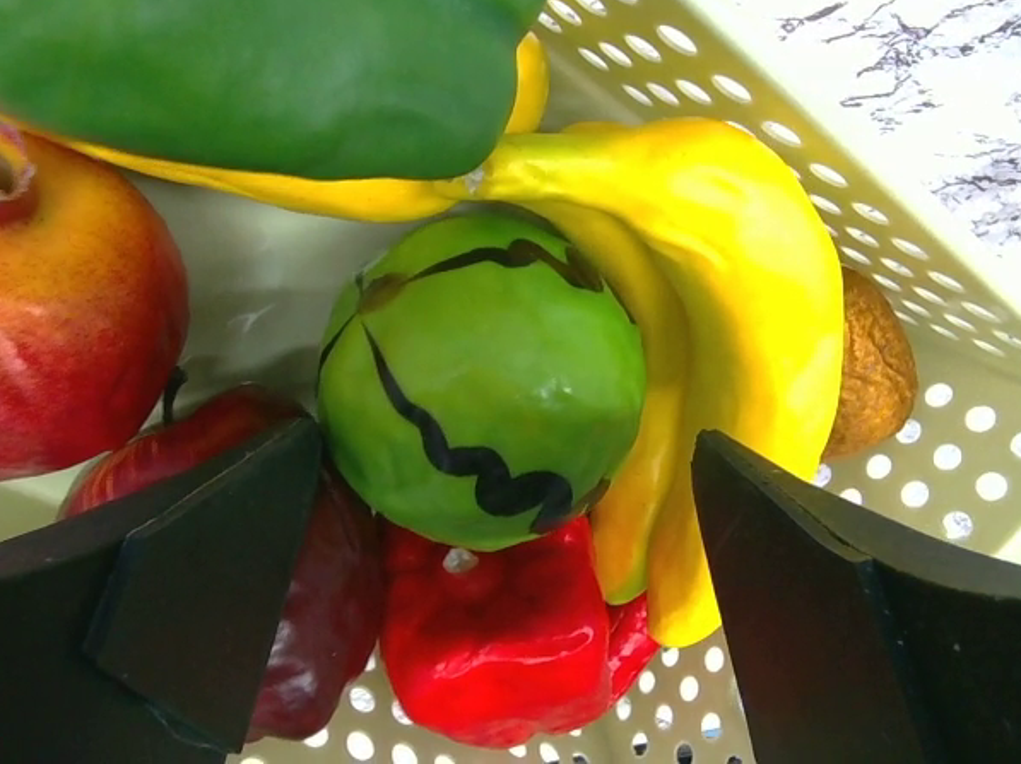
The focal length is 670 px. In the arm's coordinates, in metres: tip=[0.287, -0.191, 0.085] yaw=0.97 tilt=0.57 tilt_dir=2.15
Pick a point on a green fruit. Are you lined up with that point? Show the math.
Green fruit: at (483, 375)
Spot straight below the gripper: (499, 446)
Gap right in the picture ≈ -0.005 m
Gap up in the picture ≈ 0.022 m
Picture right, in the arm's axes = (cos(yaw), sin(yaw)) = (cos(0.97), sin(0.97)) = (0.565, 0.825)
Picture up, in the arm's axes = (-sin(yaw), cos(yaw)) = (-0.825, 0.565)
Move = gap right × picture right + gap up × picture up = -0.005 × (0.565, 0.825) + 0.022 × (-0.825, 0.565) = (-0.021, 0.008) m
Goal = tip + move = (0.287, -0.191) + (-0.021, 0.008) = (0.266, -0.183) m
Distance to move = √((-0.021)² + 0.008²) = 0.022 m
Lined up (within 0.02 m)? 0.022 ≥ 0.02, so no
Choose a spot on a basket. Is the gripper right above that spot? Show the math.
Basket: at (638, 38)
Spot straight below the gripper: (499, 446)
Gap right in the picture ≈ 0.032 m
Gap up in the picture ≈ 0.084 m
Picture right, in the arm's axes = (cos(yaw), sin(yaw)) = (cos(0.97), sin(0.97)) = (0.565, 0.825)
Picture up, in the arm's axes = (-sin(yaw), cos(yaw)) = (-0.825, 0.565)
Move = gap right × picture right + gap up × picture up = 0.032 × (0.565, 0.825) + 0.084 × (-0.825, 0.565) = (-0.051, 0.074) m
Goal = tip + move = (0.287, -0.191) + (-0.051, 0.074) = (0.236, -0.117) m
Distance to move = √((-0.051)² + 0.074²) = 0.090 m
Lined up (within 0.02 m)? 0.090 ≥ 0.02, so no
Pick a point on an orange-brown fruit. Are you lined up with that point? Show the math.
Orange-brown fruit: at (878, 392)
Spot straight below the gripper: (499, 446)
Gap right in the picture ≈ 0.117 m
Gap up in the picture ≈ -0.007 m (measured parallel to the ground, though from here the point appears above the landing spot)
Picture right, in the arm's axes = (cos(yaw), sin(yaw)) = (cos(0.97), sin(0.97)) = (0.565, 0.825)
Picture up, in the arm's axes = (-sin(yaw), cos(yaw)) = (-0.825, 0.565)
Move = gap right × picture right + gap up × picture up = 0.117 × (0.565, 0.825) + (-0.007) × (-0.825, 0.565) = (0.072, 0.093) m
Goal = tip + move = (0.287, -0.191) + (0.072, 0.093) = (0.359, -0.098) m
Distance to move = √(0.072² + 0.093²) = 0.118 m
Lined up (within 0.02 m)? 0.118 ≥ 0.02, so no
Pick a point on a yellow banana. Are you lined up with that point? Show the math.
Yellow banana: at (725, 221)
Spot straight below the gripper: (499, 446)
Gap right in the picture ≈ 0.043 m
Gap up in the picture ≈ 0.050 m
Picture right, in the arm's axes = (cos(yaw), sin(yaw)) = (cos(0.97), sin(0.97)) = (0.565, 0.825)
Picture up, in the arm's axes = (-sin(yaw), cos(yaw)) = (-0.825, 0.565)
Move = gap right × picture right + gap up × picture up = 0.043 × (0.565, 0.825) + 0.050 × (-0.825, 0.565) = (-0.017, 0.064) m
Goal = tip + move = (0.287, -0.191) + (-0.017, 0.064) = (0.270, -0.127) m
Distance to move = √((-0.017)² + 0.064²) = 0.066 m
Lined up (within 0.02 m)? 0.066 ≥ 0.02, so no
